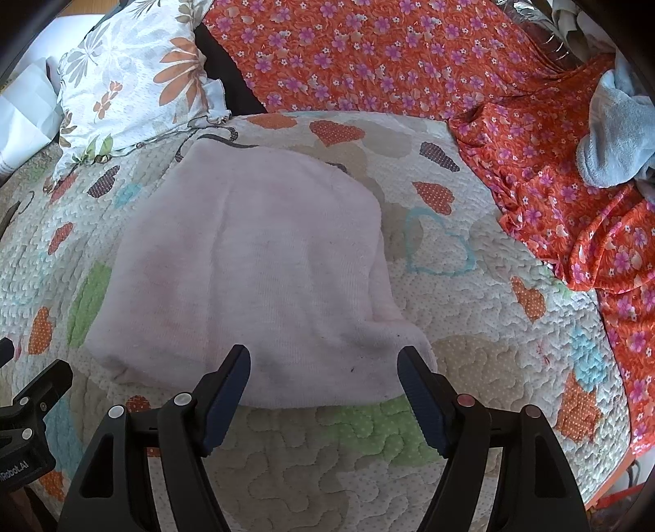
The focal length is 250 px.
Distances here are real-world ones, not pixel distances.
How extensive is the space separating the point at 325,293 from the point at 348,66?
461 mm

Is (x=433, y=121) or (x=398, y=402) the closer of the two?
(x=398, y=402)

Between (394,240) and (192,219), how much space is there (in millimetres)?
184

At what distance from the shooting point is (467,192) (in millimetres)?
300

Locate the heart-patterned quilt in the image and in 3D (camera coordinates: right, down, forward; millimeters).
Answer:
[471, 368], at (119, 69, 168)

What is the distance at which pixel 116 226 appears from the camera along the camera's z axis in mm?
218

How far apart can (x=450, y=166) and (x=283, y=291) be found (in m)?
0.34

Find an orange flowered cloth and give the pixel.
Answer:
(409, 53)

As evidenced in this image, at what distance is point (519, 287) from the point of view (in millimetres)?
217

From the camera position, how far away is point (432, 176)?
11.99 inches

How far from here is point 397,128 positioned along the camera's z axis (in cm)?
37.5

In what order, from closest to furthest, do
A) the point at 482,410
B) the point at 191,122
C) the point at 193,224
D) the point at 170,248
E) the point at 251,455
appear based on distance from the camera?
the point at 482,410, the point at 251,455, the point at 170,248, the point at 193,224, the point at 191,122

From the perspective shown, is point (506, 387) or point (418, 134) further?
point (418, 134)

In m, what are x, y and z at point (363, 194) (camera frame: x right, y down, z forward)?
(0.036, -0.080, 0.217)

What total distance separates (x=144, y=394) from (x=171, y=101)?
0.44 m

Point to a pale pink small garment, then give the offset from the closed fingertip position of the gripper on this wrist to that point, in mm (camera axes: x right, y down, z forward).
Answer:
(254, 262), offset (-44, -49, 22)

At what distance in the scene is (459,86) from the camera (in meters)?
0.34

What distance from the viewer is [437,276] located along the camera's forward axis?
22.0 centimetres

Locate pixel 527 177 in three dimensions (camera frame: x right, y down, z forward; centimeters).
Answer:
(34.5, -17.7, 29.4)

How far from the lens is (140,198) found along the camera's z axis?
24.4 centimetres
